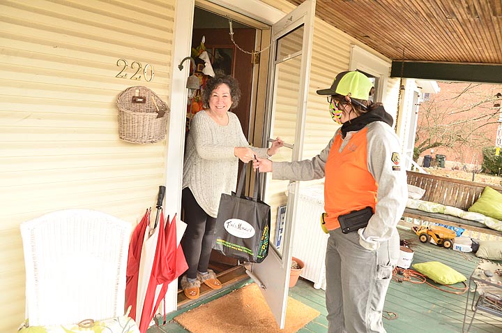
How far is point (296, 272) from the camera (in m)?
3.562
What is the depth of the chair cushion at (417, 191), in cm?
573.8
